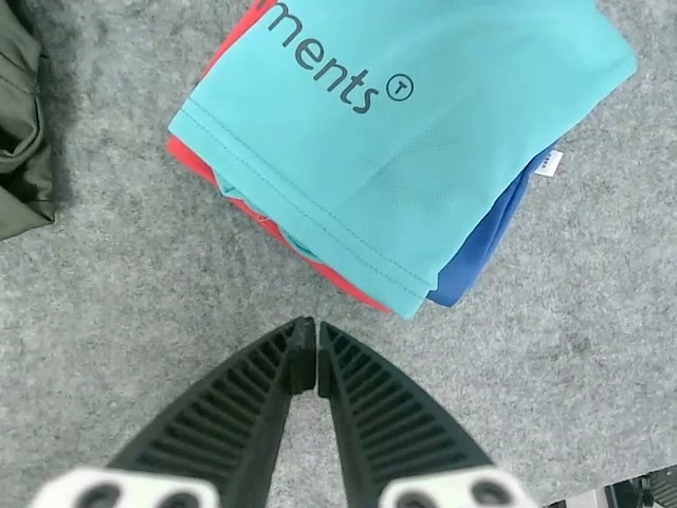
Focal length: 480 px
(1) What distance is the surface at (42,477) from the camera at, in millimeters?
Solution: 255 mm.
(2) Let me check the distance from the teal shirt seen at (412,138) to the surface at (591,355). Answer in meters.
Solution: 0.204 m.
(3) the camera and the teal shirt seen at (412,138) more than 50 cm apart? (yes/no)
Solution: No.
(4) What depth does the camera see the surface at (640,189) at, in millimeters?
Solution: 307 mm.
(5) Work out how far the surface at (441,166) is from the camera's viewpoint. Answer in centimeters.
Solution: 20.4 cm.
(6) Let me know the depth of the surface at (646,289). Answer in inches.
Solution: 12.4 in.
